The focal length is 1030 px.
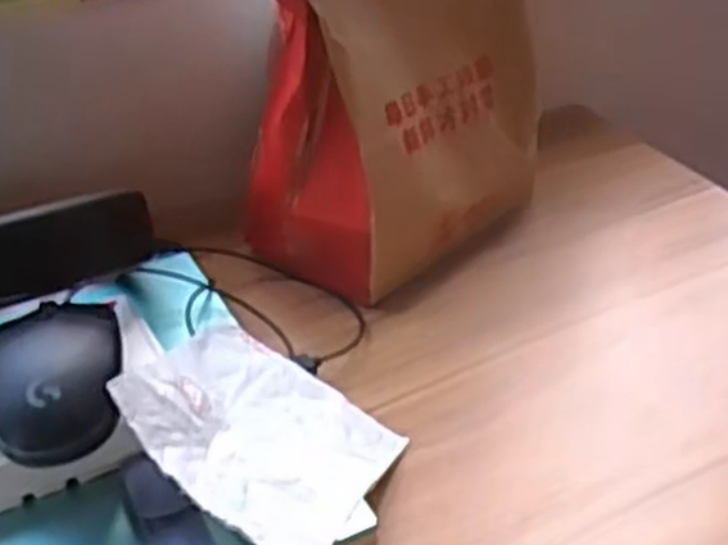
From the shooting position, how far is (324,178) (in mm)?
602

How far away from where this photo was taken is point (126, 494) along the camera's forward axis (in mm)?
453

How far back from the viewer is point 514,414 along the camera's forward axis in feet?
1.79

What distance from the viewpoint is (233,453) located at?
18.25 inches

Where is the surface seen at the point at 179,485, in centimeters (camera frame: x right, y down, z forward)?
(-7.6, 8.8, 43.1)

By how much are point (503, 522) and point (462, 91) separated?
287 mm

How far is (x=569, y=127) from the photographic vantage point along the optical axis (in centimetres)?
80.6

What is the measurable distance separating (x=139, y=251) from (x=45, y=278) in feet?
0.20

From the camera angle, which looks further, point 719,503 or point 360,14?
point 360,14

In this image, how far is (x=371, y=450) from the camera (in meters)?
0.50

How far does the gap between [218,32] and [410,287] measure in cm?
20.7

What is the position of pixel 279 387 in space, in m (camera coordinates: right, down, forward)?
(-0.042, 0.057, 0.514)

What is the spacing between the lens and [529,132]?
2.252 ft

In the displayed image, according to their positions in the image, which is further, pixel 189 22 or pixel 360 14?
pixel 189 22

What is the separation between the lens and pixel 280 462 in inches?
18.39

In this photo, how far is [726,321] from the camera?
1.976ft

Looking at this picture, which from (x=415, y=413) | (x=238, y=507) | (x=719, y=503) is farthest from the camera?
(x=415, y=413)

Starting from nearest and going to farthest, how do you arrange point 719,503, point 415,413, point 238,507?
point 238,507, point 719,503, point 415,413

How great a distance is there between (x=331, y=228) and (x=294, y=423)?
0.497 feet

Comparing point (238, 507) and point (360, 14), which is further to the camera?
point (360, 14)

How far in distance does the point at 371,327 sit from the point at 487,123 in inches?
6.21

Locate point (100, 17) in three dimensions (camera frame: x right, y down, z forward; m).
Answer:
(-0.157, -0.153, 0.625)

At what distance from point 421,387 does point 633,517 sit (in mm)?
137
